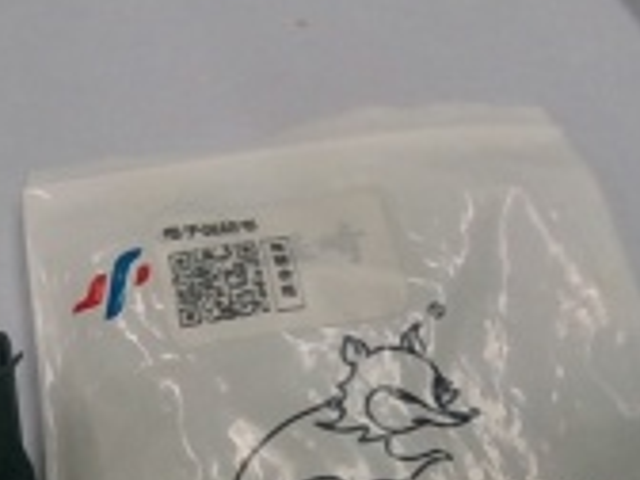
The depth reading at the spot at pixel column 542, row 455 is 10 cm.
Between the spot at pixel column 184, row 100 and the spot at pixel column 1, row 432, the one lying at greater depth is the spot at pixel column 184, row 100.
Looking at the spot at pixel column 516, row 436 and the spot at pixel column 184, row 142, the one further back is the spot at pixel column 184, row 142.
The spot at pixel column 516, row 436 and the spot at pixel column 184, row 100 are 7 cm apart.
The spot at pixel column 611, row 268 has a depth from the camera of 12 cm.
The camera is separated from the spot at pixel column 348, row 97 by 13 cm.
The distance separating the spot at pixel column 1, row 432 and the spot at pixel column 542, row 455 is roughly 6 cm.
